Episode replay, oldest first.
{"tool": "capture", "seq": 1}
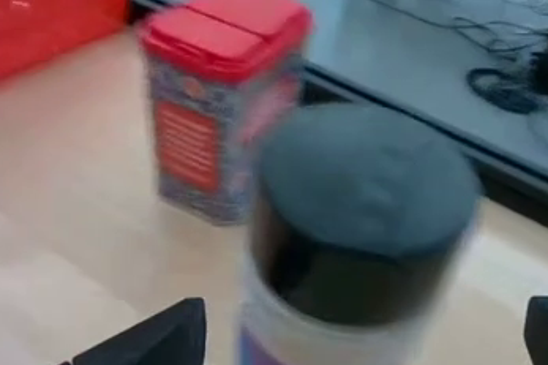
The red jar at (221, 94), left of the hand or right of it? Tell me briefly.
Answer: Pretty sure it's left.
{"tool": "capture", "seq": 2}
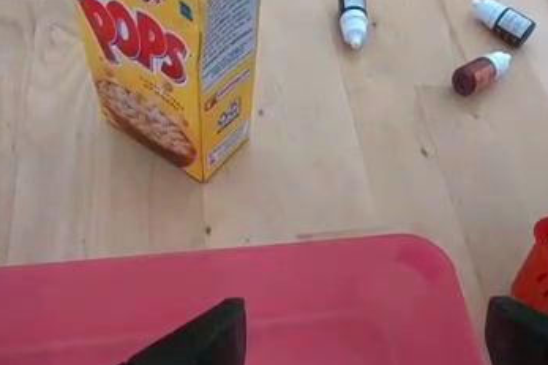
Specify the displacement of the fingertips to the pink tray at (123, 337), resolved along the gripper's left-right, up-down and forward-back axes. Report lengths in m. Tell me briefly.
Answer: It needs 0.098 m left, 0.071 m down and 0.103 m forward.
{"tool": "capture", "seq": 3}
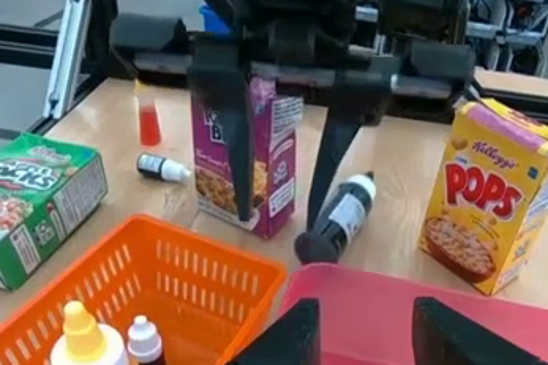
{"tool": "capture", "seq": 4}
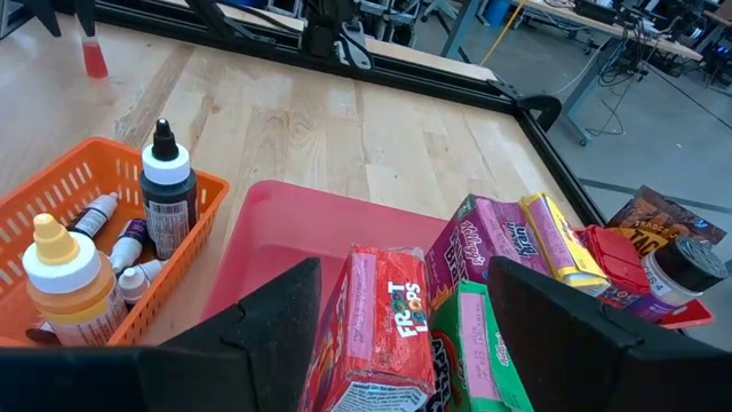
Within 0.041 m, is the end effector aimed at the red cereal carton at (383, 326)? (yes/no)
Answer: No.
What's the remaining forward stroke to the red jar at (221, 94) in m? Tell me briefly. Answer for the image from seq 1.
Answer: I'd say 0.092 m.
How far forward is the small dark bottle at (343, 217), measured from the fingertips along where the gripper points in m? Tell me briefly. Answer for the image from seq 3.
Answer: Approx. 0.267 m.
